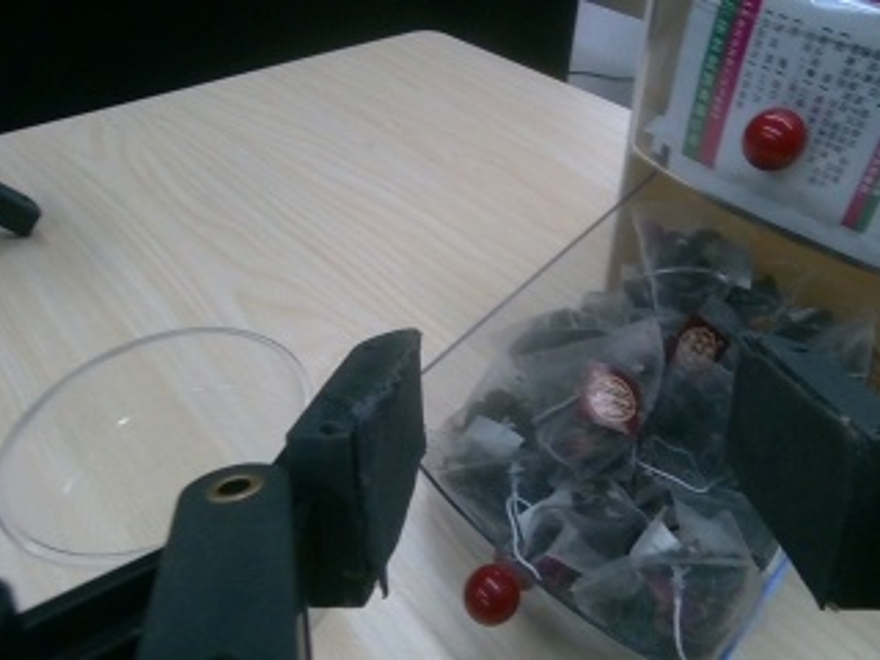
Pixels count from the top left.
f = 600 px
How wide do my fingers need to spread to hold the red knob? about 0.6 inches
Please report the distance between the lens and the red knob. about 6.9 inches
